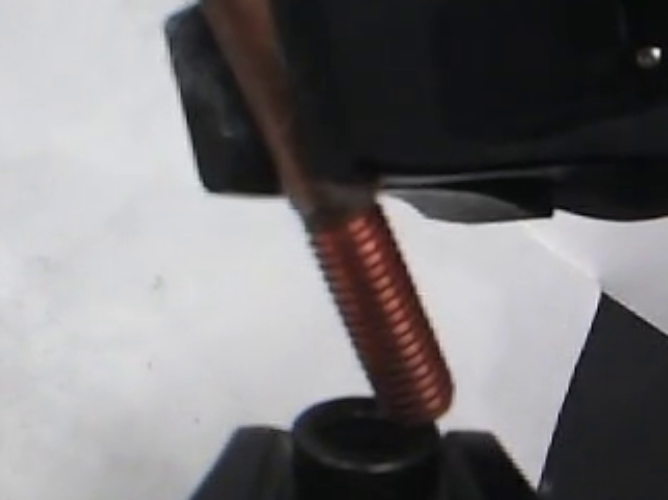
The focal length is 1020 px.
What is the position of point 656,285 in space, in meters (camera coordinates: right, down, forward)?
(0.257, 0.028, 0.815)

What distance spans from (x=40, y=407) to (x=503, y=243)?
1.374 feet

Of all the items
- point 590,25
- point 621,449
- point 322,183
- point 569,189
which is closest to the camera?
point 322,183

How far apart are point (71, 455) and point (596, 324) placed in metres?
0.440

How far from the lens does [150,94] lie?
0.715 m

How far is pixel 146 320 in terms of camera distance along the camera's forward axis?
552 mm

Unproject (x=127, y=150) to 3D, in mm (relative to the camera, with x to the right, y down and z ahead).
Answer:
(-132, -64, 655)

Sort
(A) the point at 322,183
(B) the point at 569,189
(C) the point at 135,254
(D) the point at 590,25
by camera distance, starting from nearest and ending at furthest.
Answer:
(A) the point at 322,183, (D) the point at 590,25, (B) the point at 569,189, (C) the point at 135,254

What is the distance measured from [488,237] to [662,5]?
655 millimetres

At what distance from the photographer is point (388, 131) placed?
10.6 centimetres

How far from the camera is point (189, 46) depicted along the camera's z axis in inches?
4.42

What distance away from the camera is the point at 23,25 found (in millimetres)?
707

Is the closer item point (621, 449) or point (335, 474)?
point (335, 474)

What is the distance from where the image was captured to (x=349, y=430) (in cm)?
11.5

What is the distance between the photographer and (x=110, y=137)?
659 millimetres

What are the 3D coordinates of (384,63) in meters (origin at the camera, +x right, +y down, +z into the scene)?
(0.005, -0.019, 0.106)

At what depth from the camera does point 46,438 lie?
0.470m

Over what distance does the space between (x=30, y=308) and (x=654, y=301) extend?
0.510 m

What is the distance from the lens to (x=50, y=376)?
0.495 meters

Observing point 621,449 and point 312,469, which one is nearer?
point 312,469

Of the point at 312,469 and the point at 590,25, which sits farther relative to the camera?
the point at 590,25

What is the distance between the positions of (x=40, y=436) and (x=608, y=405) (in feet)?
1.297
